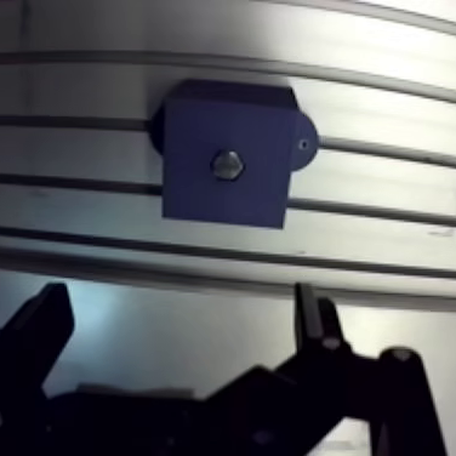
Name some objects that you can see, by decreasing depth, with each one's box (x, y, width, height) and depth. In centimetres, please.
- metal hex bolt: [212, 150, 33, 31]; 26.1 cm
- blue block: [155, 80, 163, 148]; 25.2 cm

